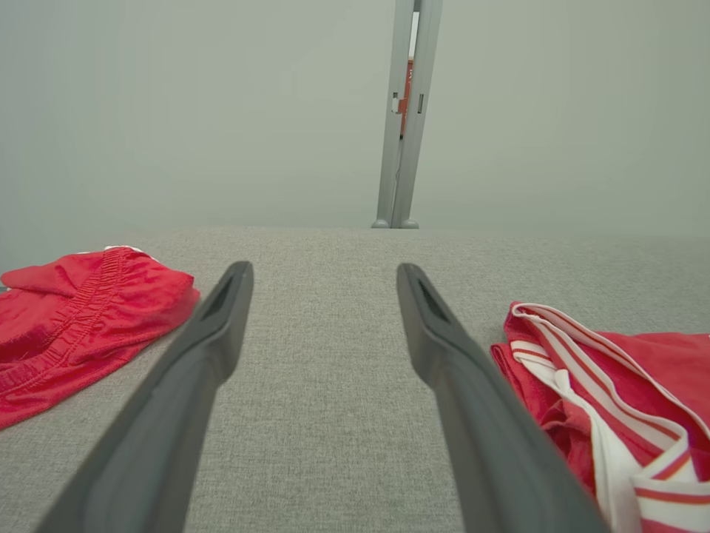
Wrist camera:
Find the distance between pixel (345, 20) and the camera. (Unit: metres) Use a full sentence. In this image, the depth of pixel (345, 20) is roughly 0.61 m.
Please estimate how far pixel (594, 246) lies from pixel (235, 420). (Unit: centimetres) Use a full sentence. Between pixel (594, 246) and pixel (235, 420), the distance is 46 cm.
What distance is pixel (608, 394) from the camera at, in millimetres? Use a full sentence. Along the camera's viewing axis, pixel (608, 394) is 223 mm out.
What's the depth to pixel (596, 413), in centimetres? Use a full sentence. From where the picture was taken, pixel (596, 413) is about 21 cm away.
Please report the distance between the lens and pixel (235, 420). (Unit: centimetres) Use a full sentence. The camera is separated from pixel (235, 420) by 22 cm.
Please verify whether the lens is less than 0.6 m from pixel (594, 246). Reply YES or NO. YES
